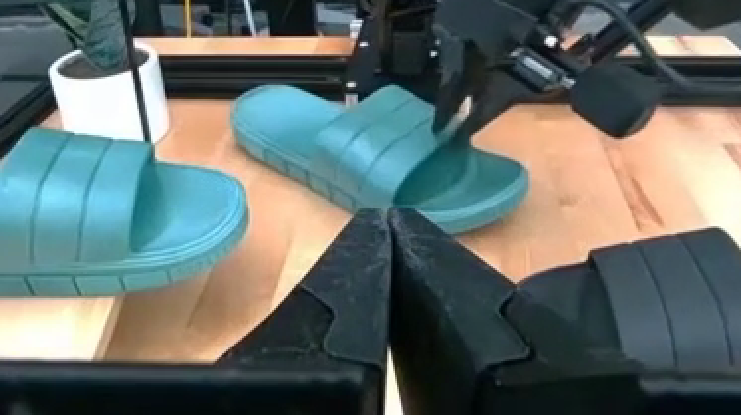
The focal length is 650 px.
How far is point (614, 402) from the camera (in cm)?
3.5
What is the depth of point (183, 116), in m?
0.645
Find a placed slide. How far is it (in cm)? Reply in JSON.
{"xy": [92, 221], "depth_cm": 32.4}
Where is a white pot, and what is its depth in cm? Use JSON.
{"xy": [96, 100], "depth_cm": 55.5}
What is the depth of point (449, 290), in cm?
7.3
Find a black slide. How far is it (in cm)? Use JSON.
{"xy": [670, 300], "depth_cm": 30.4}
